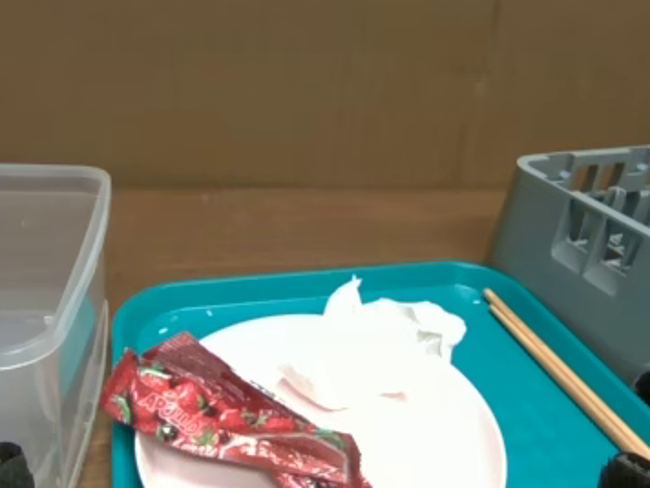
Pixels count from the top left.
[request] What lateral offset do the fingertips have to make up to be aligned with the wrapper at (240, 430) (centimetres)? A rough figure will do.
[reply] Left 4 cm
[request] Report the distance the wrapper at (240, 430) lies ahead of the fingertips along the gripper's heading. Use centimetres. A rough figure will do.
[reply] 14 cm
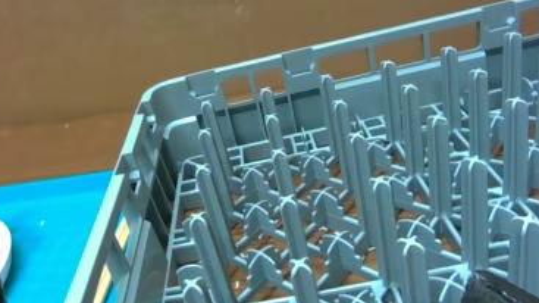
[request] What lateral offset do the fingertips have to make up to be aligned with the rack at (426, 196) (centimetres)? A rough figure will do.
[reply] Right 14 cm
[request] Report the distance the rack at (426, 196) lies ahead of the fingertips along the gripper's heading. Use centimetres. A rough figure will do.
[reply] 23 cm
